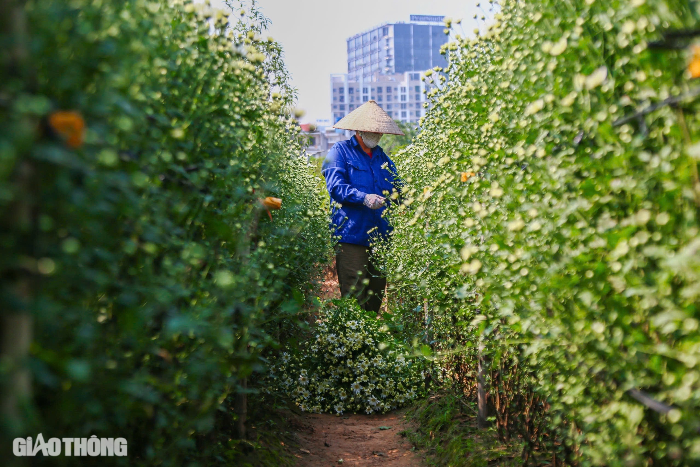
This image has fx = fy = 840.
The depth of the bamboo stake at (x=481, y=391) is 3.75 m.
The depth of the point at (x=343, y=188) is 5.28 m.
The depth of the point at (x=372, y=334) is 4.69 m.
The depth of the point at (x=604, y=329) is 2.61 m.
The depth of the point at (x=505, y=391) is 3.48 m.
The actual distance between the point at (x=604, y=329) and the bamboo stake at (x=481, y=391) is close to 1.23 m.
